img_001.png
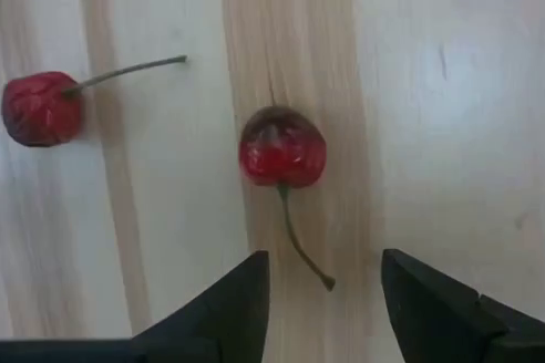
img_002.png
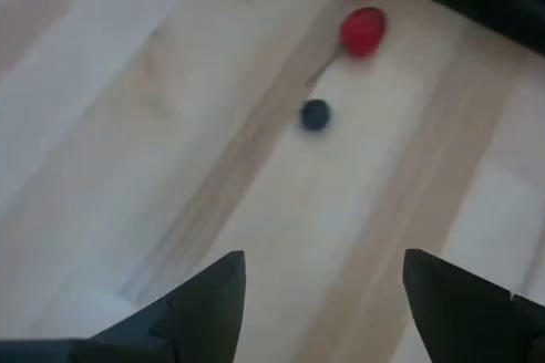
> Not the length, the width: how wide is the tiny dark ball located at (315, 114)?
1.5 centimetres.
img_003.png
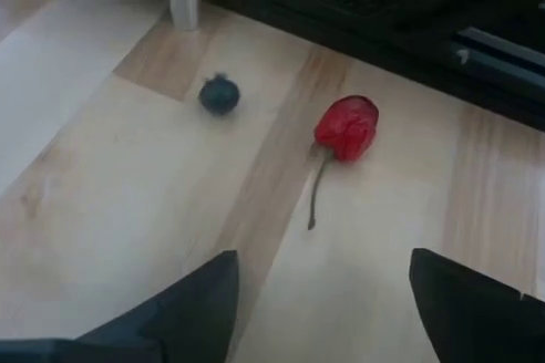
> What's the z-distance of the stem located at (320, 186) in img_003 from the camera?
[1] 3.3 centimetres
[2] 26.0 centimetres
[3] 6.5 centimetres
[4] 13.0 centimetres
[4] 13.0 centimetres
